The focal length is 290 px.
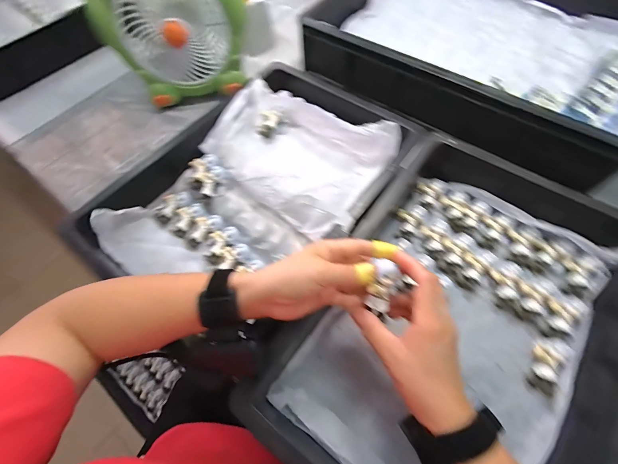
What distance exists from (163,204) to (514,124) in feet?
1.925

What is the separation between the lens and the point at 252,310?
0.265 m

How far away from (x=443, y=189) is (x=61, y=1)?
174.2cm

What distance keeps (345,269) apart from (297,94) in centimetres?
41.0

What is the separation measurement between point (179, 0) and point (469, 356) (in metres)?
0.811

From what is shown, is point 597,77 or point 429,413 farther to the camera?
point 597,77

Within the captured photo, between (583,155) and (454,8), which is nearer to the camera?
(583,155)

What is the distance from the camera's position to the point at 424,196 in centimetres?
46.6

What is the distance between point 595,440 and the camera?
0.274 metres

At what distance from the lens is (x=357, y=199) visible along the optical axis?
38.7 centimetres

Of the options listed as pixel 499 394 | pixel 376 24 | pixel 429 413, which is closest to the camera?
pixel 429 413

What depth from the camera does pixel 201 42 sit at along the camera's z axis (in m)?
0.606

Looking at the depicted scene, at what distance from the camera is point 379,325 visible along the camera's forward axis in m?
0.265

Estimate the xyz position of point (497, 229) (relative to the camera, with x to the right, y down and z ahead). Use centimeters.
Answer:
(28.3, -0.3, 43.3)

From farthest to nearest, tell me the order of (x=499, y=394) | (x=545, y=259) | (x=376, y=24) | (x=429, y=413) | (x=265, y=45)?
(x=265, y=45), (x=376, y=24), (x=545, y=259), (x=499, y=394), (x=429, y=413)

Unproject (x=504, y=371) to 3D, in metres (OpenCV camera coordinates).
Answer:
(0.245, 0.174, 0.361)

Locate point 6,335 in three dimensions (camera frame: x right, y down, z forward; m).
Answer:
(-0.262, 0.090, 0.250)

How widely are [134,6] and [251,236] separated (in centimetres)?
52.1

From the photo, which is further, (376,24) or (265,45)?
(265,45)

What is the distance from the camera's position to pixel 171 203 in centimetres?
49.3

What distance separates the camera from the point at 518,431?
1.068 feet

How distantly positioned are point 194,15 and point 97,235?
1.695 feet

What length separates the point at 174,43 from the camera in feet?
1.949
